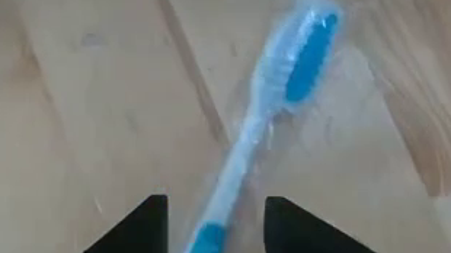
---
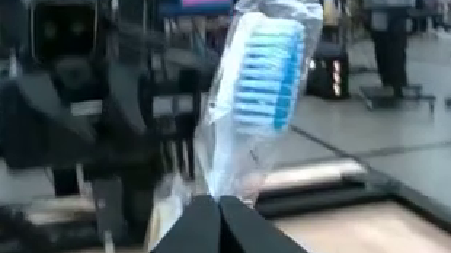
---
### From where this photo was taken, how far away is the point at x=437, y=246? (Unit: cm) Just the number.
59.8

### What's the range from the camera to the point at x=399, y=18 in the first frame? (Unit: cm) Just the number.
13.9

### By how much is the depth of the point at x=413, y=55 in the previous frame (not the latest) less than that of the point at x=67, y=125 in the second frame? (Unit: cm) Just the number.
10.9

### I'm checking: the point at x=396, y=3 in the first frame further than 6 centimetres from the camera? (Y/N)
Y.

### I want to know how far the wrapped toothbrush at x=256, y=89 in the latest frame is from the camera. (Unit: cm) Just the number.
12.1

